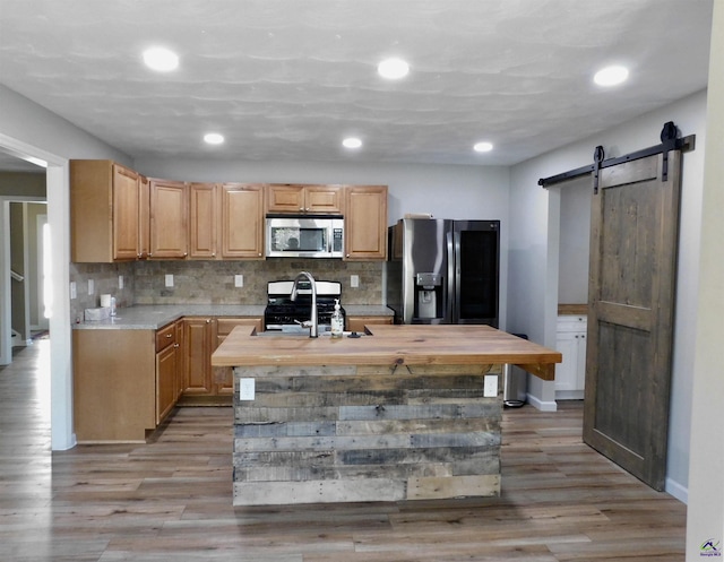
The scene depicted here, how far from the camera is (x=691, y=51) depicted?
232cm

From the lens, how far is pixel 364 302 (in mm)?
5430

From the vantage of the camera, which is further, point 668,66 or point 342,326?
point 342,326

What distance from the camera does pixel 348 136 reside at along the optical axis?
4.08 metres

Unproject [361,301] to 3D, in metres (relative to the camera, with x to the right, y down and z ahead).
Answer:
(-0.01, 0.22, 5.43)

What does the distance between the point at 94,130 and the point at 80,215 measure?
724 mm

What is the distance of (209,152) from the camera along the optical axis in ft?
15.6

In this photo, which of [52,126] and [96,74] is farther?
[52,126]

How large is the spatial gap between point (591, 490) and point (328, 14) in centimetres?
306

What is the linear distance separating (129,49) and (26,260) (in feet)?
21.8

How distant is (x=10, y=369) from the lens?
618 cm

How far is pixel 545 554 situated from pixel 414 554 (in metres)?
0.64

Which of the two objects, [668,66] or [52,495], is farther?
[52,495]

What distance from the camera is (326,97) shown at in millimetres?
3068

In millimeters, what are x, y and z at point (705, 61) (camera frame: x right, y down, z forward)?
(1651, -1055, 2424)

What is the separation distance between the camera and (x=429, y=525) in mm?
2701

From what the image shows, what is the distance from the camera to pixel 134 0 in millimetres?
1896

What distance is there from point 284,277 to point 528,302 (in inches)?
98.8

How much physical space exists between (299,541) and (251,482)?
1.52ft

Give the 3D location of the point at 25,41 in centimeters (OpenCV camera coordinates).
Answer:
(-152, -108, 227)

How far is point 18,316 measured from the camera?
7.63 metres
